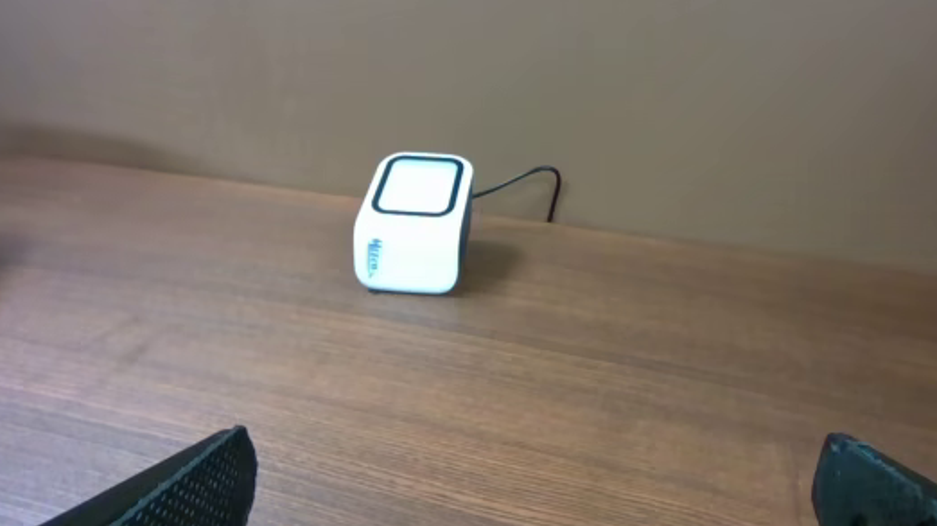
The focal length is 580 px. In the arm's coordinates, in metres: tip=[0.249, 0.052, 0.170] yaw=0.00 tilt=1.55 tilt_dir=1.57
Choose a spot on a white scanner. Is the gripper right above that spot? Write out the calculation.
White scanner: pixel (410, 230)
Spot straight below the gripper: below the image
Error right in the image ≈ -0.098 m
Error up in the image ≈ 0.369 m
Image right, in the arm's axes = (cos(yaw), sin(yaw)) = (cos(0.00), sin(0.00)) = (1.000, 0.000)
Image up, in the arm's axes = (-sin(yaw), cos(yaw)) = (0.000, 1.000)
Move = error right · image right + error up · image up = -0.098 · (1.000, 0.000) + 0.369 · (0.000, 1.000) = (-0.098, 0.369) m
Target = tip + move = (0.249, 0.052) + (-0.098, 0.369) = (0.151, 0.421) m
Distance to move = √((-0.098)² + 0.369²) = 0.382 m
Lined up (within 0.02 m)? 0.382 ≥ 0.02, so no
